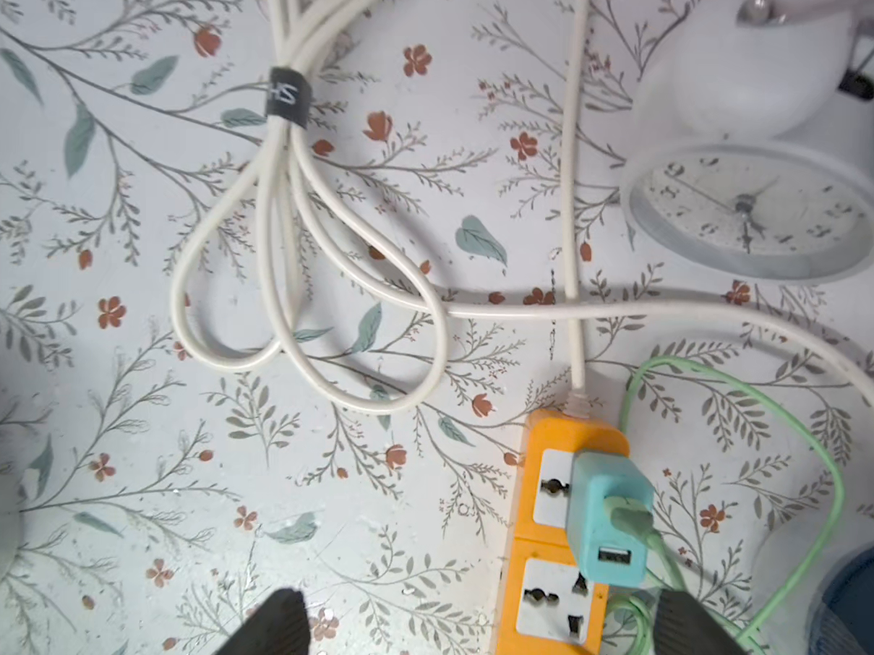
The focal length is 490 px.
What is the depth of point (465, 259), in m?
0.267
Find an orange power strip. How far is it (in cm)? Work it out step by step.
Pixel: (552, 605)
Opposite edges: (502, 588), (606, 603)
Apparent span = √((606 − 502)² + (603 − 588)²) = 105 px
Actual span ≈ 5.0 cm
Distance = focal length × actual span ÷ apparent span = 490 × 5.0 ÷ 105 = 23.3 cm
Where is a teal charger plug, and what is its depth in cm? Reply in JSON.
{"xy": [610, 488], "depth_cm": 18.8}
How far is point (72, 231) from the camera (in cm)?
27.0
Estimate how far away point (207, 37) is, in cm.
27.1
